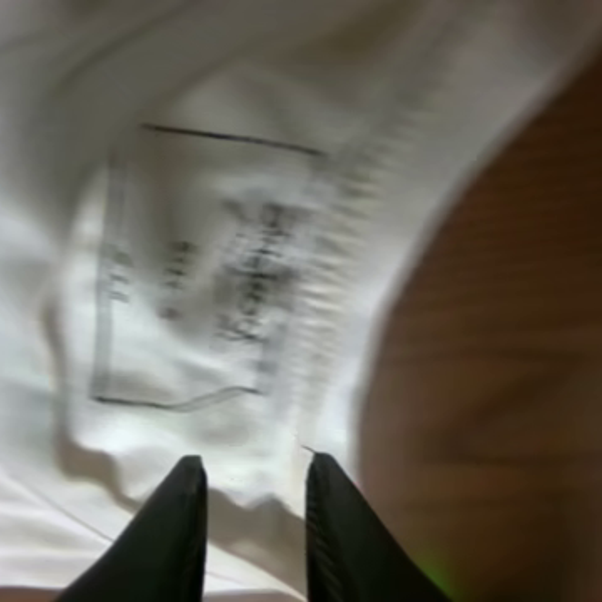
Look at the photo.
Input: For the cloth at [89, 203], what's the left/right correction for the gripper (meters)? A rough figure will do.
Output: It comes to 0.04 meters left.
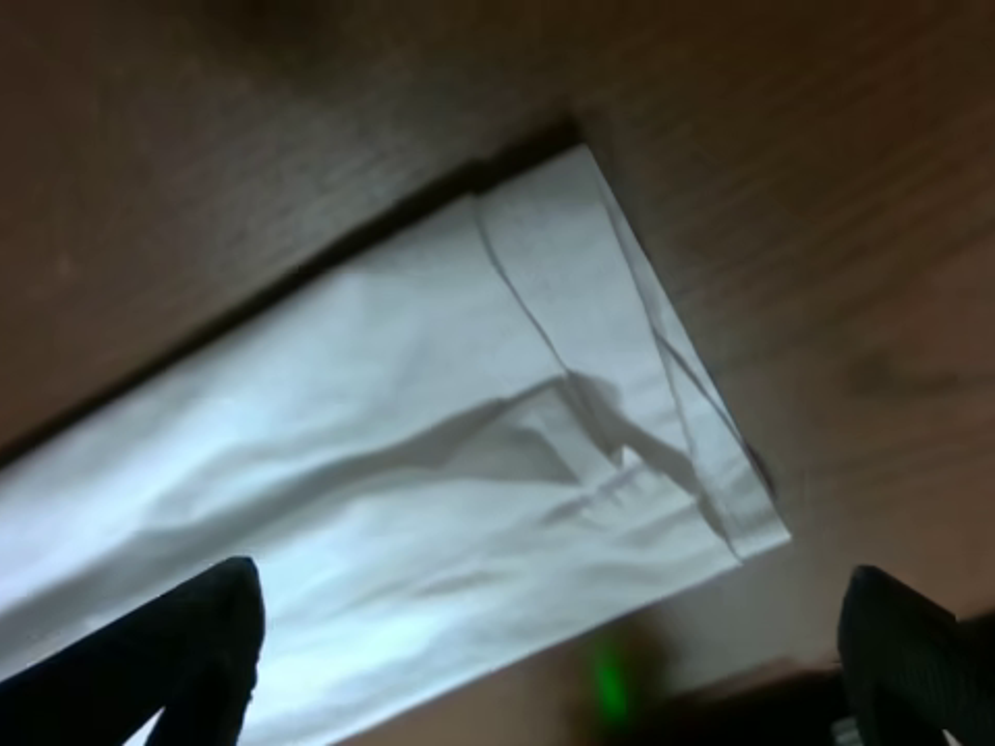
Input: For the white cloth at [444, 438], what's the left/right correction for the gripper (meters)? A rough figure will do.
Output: It comes to 0.03 meters left.
